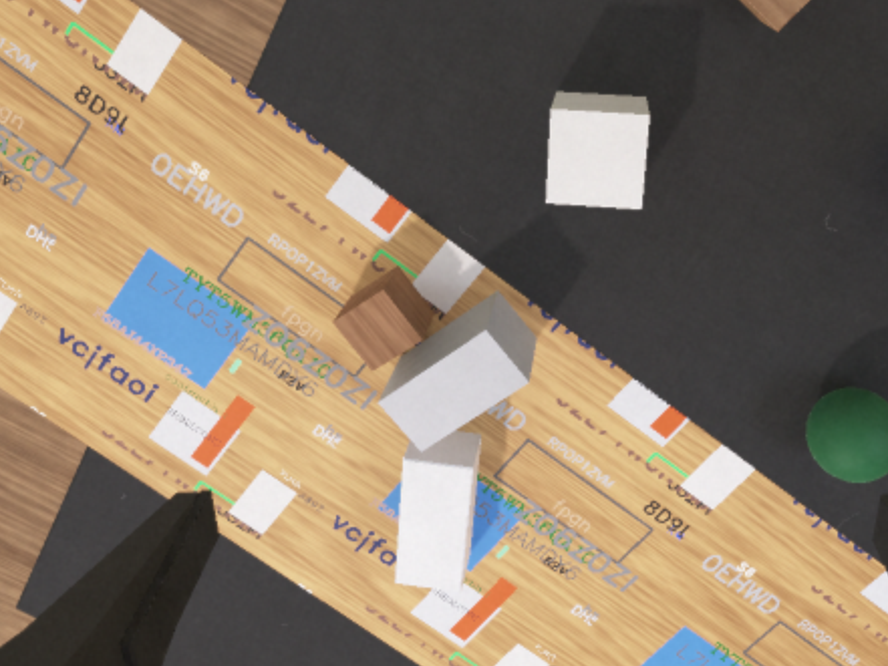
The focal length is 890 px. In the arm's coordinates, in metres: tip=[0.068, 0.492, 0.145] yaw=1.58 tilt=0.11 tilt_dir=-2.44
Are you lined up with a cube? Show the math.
Cube: pixel (597, 149)
Spot straight below the gripper: (585, 159)
Offset right in the picture: about 0.005 m
Offset up in the picture: about 0.004 m
Picture right, in the arm's axes = (cos(yaw), sin(yaw)) = (cos(1.58), sin(1.58)) = (-0.009, 1.000)
Picture up, in the arm's axes = (-sin(yaw), cos(yaw)) = (-1.000, -0.009)
Move = offset right * picture right + offset up * picture up = 0.005 * (-0.009, 1.000) + 0.004 * (-1.000, -0.009) = (-0.004, 0.005) m
Goal = tip + move = (0.068, 0.492) + (-0.004, 0.005) = (0.064, 0.497) m
Length of the move = sqrt((-0.004)^2 + 0.005^2) = 0.006 m
Lined up (within 0.02 m)? 0.006 < 0.02, so yes
